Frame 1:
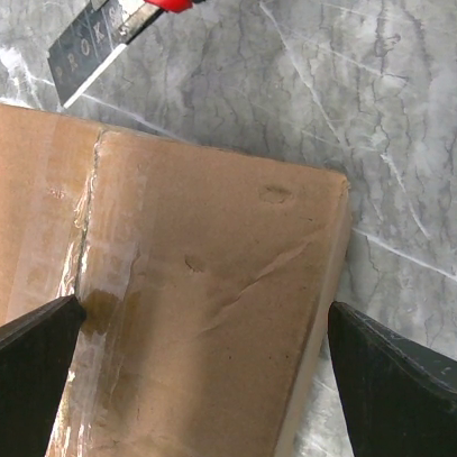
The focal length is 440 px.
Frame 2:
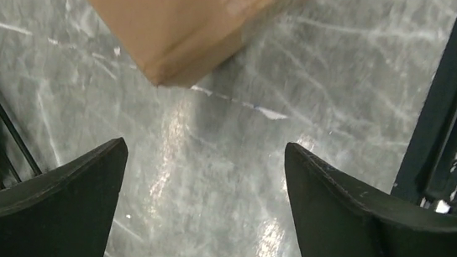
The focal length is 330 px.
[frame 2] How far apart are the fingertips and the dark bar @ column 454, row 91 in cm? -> About 23.3 centimeters.
